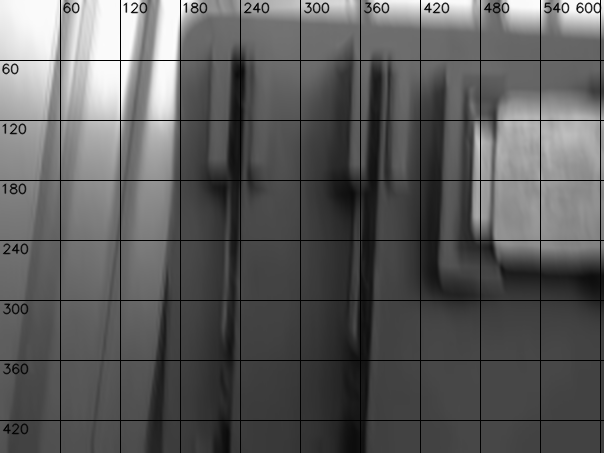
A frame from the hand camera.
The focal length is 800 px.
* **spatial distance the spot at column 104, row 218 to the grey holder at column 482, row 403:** 12.1 cm
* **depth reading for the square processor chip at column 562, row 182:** 22.4 cm
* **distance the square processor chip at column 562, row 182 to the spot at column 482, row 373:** 5.8 cm
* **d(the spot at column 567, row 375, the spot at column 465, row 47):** 9.9 cm
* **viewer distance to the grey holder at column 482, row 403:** 23.3 cm
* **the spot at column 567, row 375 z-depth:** 23.7 cm
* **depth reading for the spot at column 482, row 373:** 23.3 cm
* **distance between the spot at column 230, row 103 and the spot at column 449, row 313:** 8.7 cm
